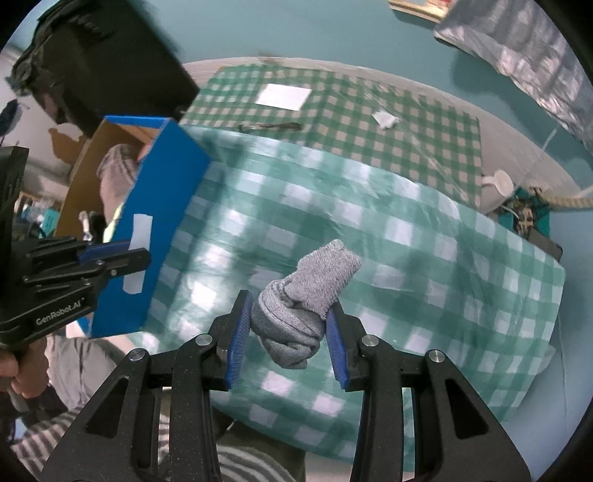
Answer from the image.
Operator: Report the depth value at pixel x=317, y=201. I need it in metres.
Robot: Depth: 0.277 metres.
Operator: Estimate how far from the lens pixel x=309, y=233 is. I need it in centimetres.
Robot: The camera is 27.2 centimetres from pixel x=309, y=233.
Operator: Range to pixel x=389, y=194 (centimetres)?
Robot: It's about 25.9 centimetres away.
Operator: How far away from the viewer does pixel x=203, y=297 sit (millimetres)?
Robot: It's 285 millimetres away.
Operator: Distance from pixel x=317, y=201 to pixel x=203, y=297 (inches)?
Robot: It comes to 7.6 inches.
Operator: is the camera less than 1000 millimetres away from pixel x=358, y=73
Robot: yes
